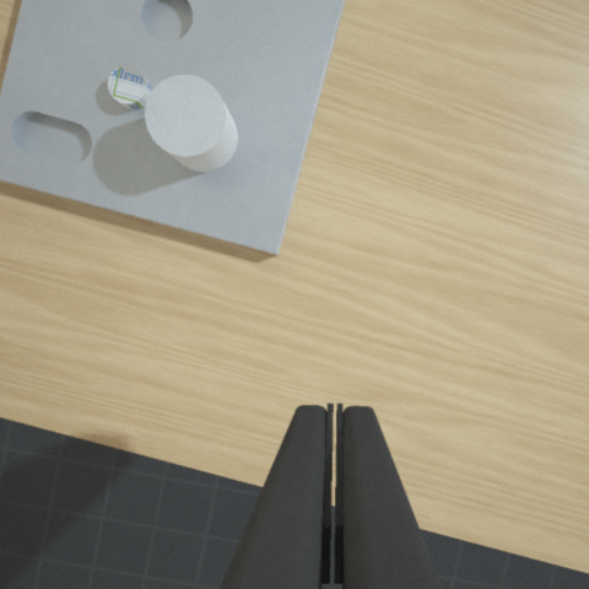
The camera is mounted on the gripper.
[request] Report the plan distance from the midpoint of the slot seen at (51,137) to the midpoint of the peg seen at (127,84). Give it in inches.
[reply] ~1.3 inches
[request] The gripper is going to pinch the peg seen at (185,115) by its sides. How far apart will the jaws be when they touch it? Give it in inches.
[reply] ~0.9 inches
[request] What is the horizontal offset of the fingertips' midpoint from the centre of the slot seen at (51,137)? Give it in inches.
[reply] ~4.8 inches
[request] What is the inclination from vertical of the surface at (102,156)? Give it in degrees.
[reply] ~90°
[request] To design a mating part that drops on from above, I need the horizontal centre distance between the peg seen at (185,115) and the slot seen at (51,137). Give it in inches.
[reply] ~2.0 inches
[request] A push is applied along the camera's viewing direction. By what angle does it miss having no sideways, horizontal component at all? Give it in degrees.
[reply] ~4°
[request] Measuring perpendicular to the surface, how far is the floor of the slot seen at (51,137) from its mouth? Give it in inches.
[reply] ~0.2 inches
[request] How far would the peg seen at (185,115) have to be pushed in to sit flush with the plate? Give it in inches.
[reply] ~1.0 inches
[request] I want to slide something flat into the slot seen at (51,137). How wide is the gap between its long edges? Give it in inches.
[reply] ~0.6 inches
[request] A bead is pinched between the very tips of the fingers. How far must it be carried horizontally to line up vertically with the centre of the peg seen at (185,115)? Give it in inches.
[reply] ~3.6 inches
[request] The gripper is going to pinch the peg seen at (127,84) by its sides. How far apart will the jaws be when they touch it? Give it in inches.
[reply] ~0.5 inches
